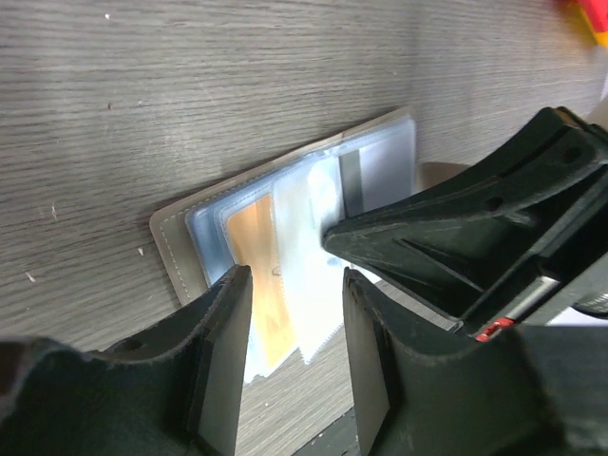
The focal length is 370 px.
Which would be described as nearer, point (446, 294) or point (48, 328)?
point (48, 328)

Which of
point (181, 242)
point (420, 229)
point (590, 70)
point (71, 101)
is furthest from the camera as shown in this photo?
point (590, 70)

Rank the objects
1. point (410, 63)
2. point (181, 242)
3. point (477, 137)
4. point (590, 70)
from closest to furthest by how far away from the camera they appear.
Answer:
point (181, 242) → point (410, 63) → point (477, 137) → point (590, 70)

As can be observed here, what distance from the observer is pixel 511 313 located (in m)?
0.169

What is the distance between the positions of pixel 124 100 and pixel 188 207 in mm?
44

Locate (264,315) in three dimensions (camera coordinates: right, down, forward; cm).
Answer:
(-2.0, 4.2, 18.5)

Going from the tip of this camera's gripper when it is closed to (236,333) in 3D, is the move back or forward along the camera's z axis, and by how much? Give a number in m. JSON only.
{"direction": "back", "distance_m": 0.044}

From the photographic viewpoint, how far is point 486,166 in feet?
0.569

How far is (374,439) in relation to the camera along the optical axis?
0.270 ft

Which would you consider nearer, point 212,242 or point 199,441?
point 199,441

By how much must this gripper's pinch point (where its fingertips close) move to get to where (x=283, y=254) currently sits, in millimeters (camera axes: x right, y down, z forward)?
(-7, -7, 32)

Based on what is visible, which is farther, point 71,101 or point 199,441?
point 71,101

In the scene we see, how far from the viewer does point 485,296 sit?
0.176 m

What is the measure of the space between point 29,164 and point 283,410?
0.617ft

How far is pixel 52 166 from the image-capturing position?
114mm

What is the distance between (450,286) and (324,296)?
6.8cm

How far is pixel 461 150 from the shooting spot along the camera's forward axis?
277 millimetres

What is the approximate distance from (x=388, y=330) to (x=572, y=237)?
123mm

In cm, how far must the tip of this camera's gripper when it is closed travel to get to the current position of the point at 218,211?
4.1

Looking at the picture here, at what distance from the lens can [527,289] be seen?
158mm

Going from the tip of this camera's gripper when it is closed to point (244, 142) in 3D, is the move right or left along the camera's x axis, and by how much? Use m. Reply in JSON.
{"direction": "left", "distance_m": 0.022}

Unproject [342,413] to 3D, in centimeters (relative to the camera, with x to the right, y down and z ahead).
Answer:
(2.8, 13.6, 27.5)

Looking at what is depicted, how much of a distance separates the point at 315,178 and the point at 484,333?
0.111 metres

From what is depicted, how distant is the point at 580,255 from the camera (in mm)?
154

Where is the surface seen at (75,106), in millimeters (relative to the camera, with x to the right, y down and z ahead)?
(-70, -38, 113)

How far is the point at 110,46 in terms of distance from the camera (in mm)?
115

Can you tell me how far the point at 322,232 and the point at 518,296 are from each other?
94mm
